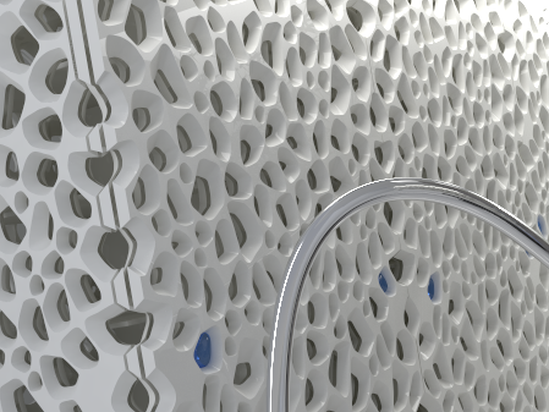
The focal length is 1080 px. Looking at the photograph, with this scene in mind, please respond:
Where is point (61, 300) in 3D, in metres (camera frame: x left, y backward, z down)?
(0.78, -3.94, 0.35)

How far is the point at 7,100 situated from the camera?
4.08 metres

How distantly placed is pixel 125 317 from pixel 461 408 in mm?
2158

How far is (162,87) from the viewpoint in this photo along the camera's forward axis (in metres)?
4.10

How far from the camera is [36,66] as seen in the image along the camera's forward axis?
3.86m

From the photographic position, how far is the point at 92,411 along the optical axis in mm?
3793

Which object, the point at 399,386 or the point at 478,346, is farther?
the point at 478,346

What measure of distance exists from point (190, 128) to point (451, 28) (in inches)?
108

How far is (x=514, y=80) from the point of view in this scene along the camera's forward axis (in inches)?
282

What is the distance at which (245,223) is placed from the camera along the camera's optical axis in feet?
14.2

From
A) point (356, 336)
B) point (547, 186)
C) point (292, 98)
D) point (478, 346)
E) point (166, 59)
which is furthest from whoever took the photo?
point (547, 186)

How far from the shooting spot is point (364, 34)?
17.9 ft

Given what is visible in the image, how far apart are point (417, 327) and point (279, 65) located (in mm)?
1546

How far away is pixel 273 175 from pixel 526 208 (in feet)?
9.70

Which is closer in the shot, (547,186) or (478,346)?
(478,346)

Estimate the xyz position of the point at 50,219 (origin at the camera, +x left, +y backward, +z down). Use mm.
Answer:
(832, -4012, 50)

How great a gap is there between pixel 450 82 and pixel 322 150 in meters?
1.59

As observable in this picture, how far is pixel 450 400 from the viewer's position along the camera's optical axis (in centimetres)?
561

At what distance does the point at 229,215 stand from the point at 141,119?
1.66ft

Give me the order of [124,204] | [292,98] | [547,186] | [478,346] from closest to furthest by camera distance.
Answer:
[124,204]
[292,98]
[478,346]
[547,186]

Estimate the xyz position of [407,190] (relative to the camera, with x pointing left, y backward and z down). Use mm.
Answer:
(-347, -2852, -40)

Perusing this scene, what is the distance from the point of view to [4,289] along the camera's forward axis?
4.13 m

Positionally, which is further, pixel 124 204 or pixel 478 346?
pixel 478 346
